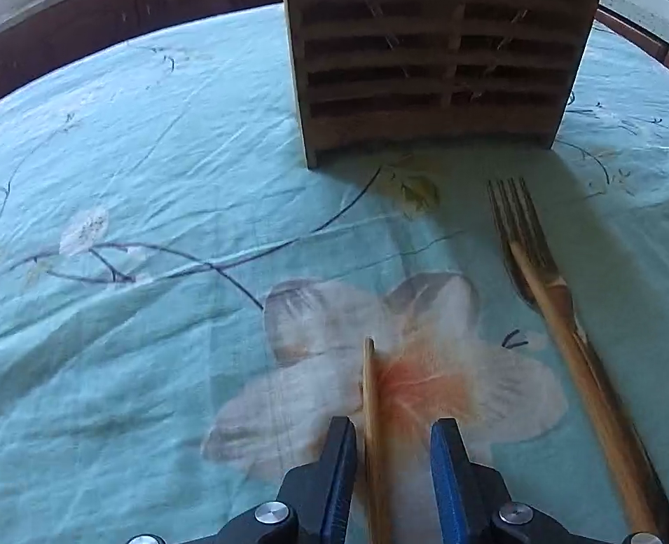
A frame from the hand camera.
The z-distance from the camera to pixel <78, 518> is 10.5 cm.
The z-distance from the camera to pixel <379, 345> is 14.1 cm.
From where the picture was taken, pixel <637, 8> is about 37.5 cm away.
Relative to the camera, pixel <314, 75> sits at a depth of 17.3 cm.
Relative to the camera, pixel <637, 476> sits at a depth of 10.1 cm.
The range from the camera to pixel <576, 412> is 11.9 cm.
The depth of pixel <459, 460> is 9.1 cm.
